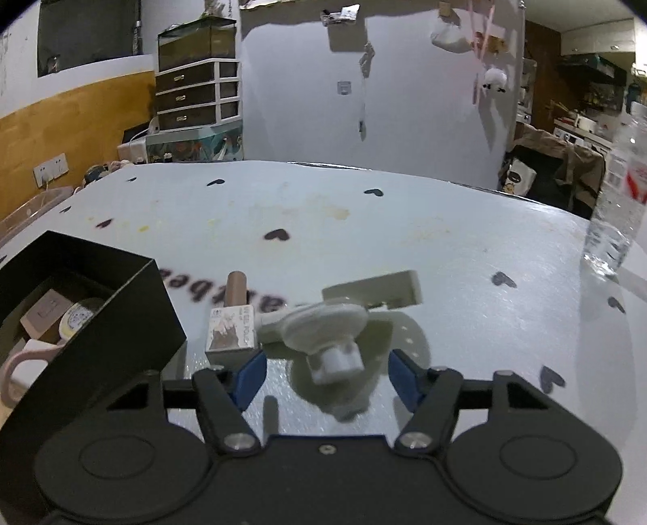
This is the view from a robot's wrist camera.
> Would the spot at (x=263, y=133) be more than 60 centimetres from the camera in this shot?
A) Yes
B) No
A
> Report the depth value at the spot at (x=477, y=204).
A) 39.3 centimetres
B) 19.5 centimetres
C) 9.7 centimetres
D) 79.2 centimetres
A
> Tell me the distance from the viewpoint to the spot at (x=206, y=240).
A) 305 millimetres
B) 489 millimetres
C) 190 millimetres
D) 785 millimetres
A
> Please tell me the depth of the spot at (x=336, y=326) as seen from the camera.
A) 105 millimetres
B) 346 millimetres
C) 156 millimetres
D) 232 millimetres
C
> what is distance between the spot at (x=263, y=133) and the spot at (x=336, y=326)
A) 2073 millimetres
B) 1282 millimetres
B
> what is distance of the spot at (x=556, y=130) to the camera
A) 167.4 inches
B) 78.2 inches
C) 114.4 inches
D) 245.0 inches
B
